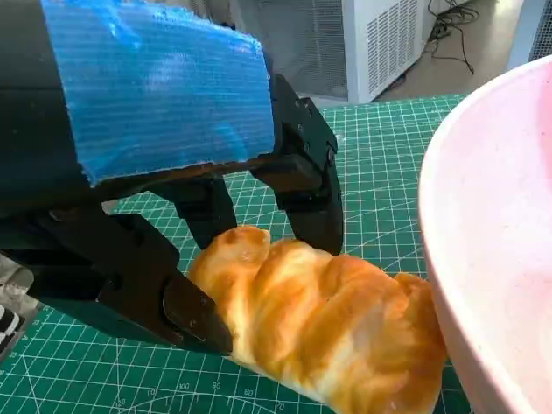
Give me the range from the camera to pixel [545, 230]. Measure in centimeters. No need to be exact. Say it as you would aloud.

Fifteen centimetres

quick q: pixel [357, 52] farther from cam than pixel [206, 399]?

Yes

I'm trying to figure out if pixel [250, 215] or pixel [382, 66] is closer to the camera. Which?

Pixel [250, 215]

